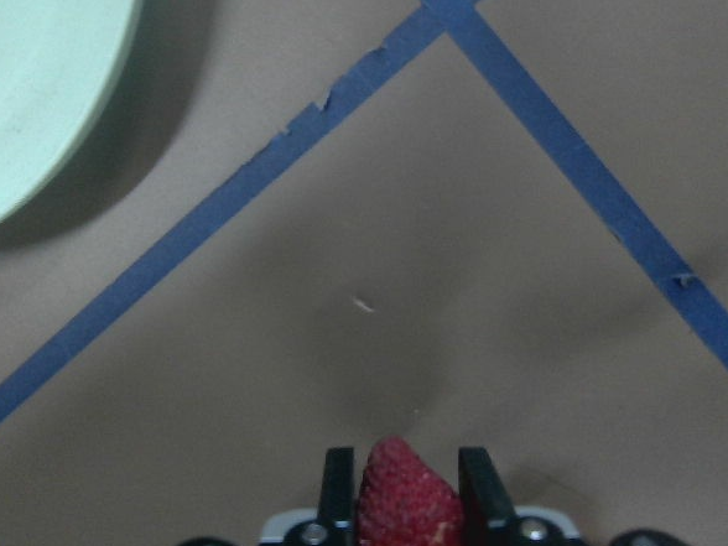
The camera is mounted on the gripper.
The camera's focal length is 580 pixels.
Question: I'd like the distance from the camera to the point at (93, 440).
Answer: About 18.5 cm

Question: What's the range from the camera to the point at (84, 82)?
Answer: About 15.4 cm

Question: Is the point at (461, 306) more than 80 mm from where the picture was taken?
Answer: Yep

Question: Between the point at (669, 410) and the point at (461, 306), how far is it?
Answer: About 6.5 cm

